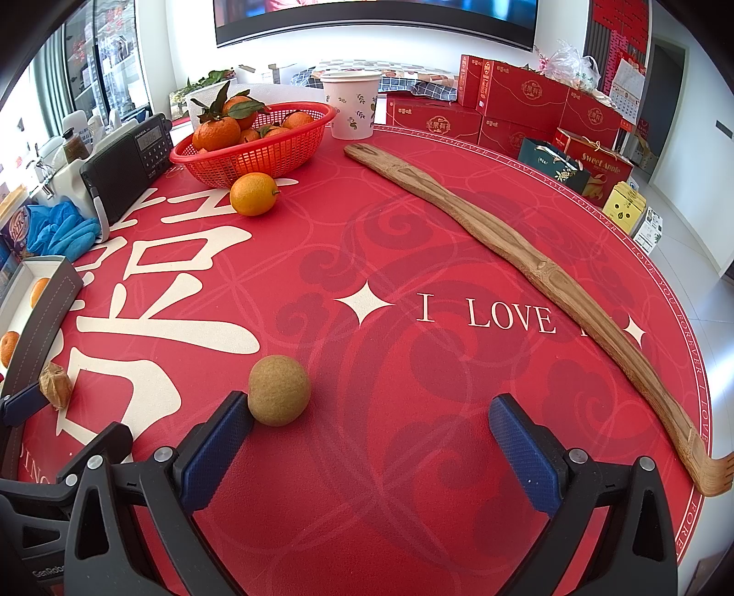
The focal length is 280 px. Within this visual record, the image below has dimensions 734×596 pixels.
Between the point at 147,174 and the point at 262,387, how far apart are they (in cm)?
35.5

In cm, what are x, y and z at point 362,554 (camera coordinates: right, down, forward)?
(-0.3, 9.0, 7.7)

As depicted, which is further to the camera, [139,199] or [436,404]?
[139,199]

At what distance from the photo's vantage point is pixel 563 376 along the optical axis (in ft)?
0.391

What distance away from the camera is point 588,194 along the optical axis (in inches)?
39.68

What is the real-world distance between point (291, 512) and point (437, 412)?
7.3 centimetres

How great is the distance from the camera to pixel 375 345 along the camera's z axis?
0.131 meters

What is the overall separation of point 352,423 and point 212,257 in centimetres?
14.3

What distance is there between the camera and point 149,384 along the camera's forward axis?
0.374 ft

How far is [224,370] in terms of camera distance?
0.122 m

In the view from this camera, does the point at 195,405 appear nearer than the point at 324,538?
No

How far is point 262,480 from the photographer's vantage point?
0.093 m

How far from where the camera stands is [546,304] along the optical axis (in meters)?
0.147

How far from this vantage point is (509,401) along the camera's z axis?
98mm

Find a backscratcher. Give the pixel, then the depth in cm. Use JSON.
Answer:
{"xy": [528, 262], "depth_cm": 15.6}

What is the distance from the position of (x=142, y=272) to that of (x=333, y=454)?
0.193 meters

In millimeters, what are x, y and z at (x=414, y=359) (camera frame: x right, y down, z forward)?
(20, 21, 127)

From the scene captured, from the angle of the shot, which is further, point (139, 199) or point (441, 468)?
point (139, 199)
